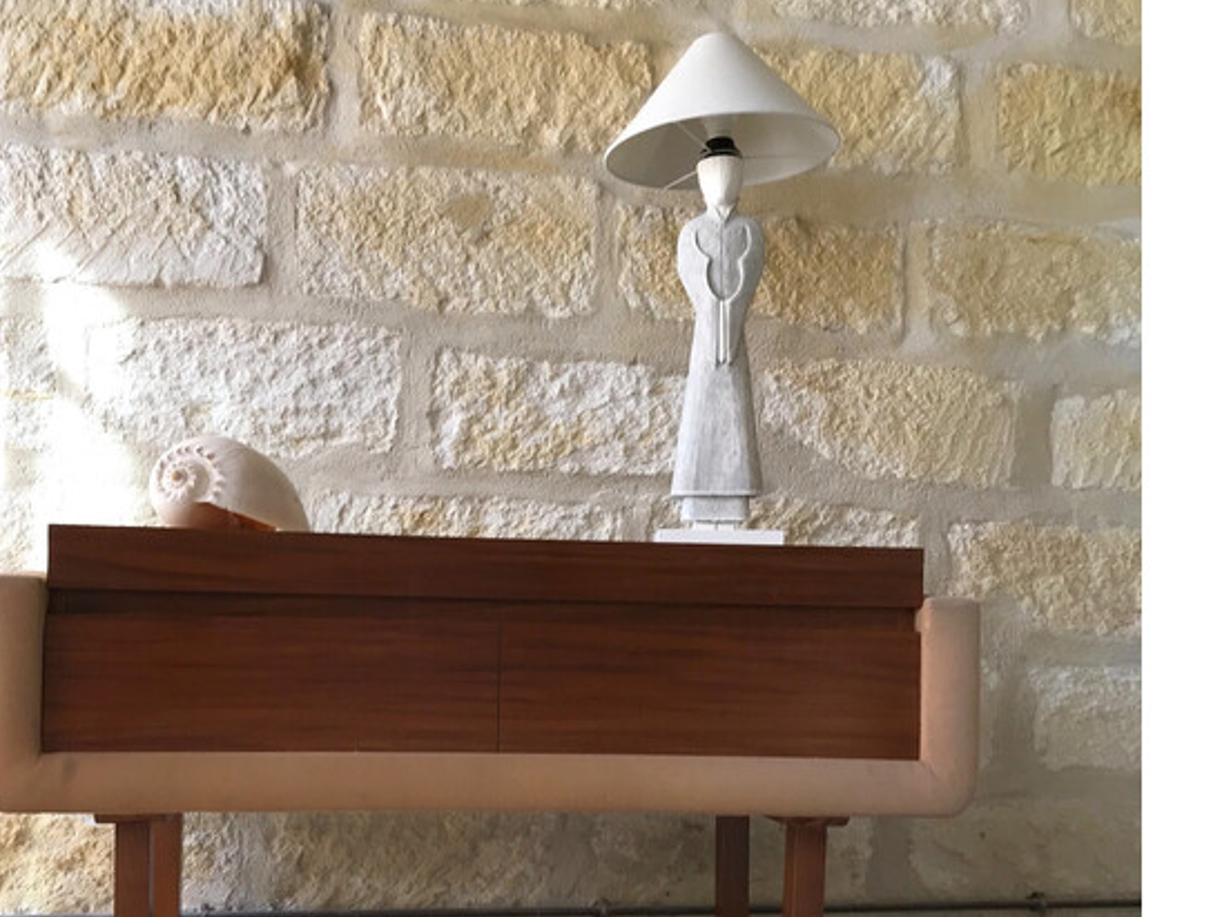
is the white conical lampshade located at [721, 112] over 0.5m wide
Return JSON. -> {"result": false}
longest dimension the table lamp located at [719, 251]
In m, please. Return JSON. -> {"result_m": 0.58}
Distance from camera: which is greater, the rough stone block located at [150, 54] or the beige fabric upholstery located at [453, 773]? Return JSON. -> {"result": "rough stone block"}
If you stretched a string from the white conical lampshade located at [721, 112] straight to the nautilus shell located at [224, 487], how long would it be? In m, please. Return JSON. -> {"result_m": 0.71}
